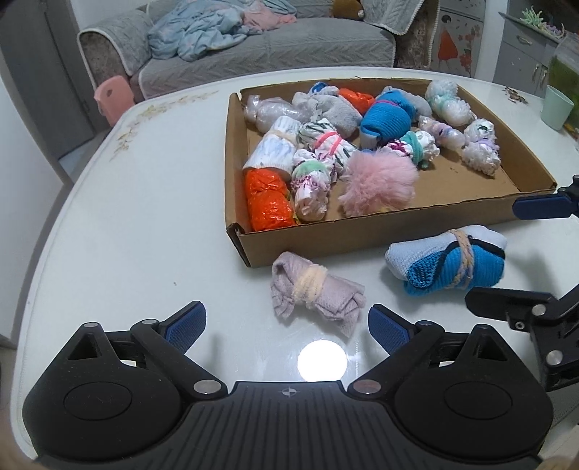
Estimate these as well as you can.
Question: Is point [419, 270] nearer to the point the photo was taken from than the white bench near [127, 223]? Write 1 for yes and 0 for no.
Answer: 1

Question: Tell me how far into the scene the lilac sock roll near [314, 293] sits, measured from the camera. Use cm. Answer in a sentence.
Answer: The range from the camera to the lilac sock roll near [314, 293] is 15.6 cm.

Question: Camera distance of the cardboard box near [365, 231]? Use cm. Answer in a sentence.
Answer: From the lens, the cardboard box near [365, 231] is about 17.5 cm away.

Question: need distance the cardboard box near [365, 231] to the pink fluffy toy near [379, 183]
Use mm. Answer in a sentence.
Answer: Going straight from the cardboard box near [365, 231] to the pink fluffy toy near [379, 183] covers 35 mm.

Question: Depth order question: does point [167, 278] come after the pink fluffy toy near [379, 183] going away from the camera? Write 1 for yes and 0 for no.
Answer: 1

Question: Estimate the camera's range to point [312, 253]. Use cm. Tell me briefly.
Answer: Measured from the camera, point [312, 253] is 19.1 cm away.

